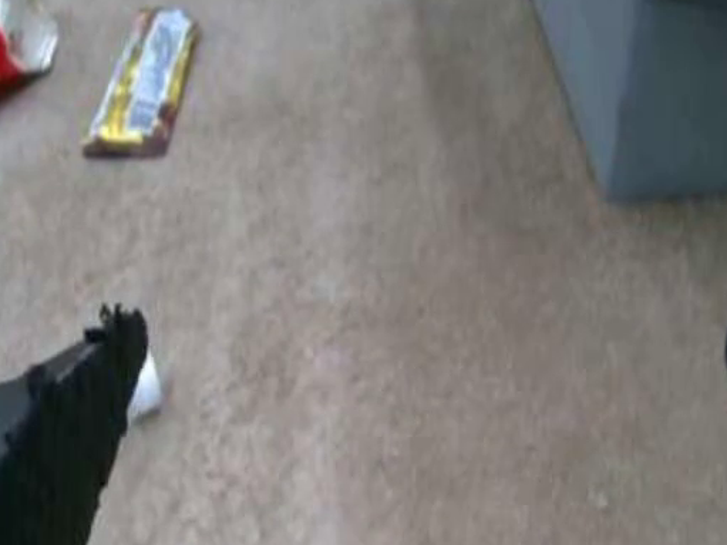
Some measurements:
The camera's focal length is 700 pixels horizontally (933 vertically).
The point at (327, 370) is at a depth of 18.0 in.
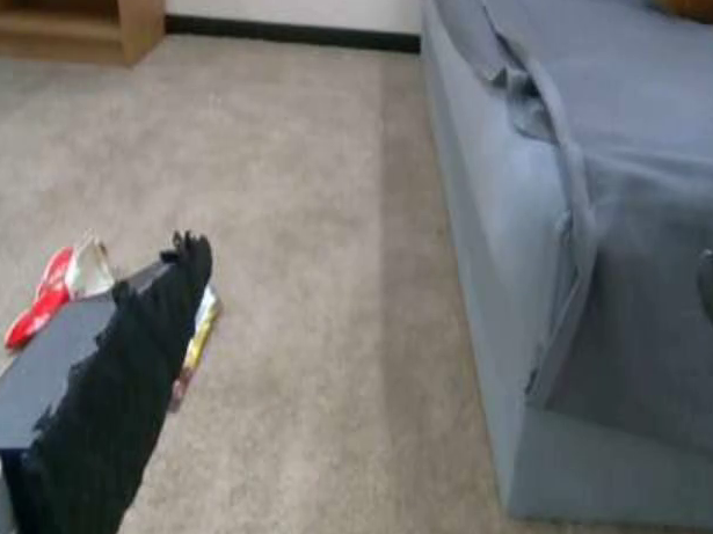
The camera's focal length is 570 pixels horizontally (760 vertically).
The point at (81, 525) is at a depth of 3.0 in.
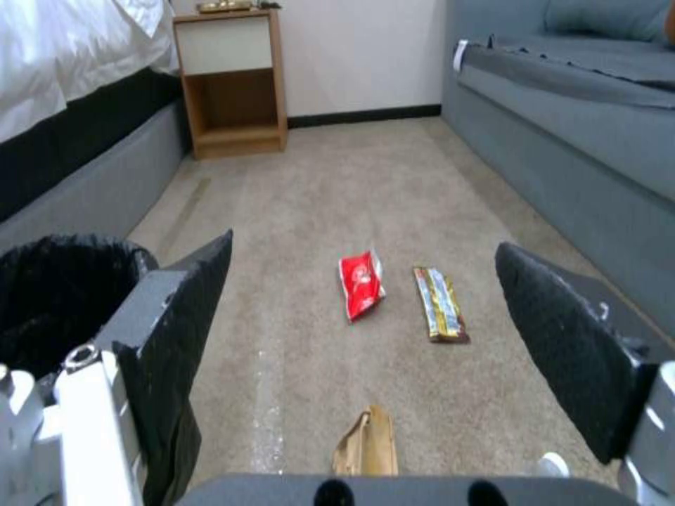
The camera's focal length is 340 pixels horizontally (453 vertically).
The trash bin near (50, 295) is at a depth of 16.2 in.
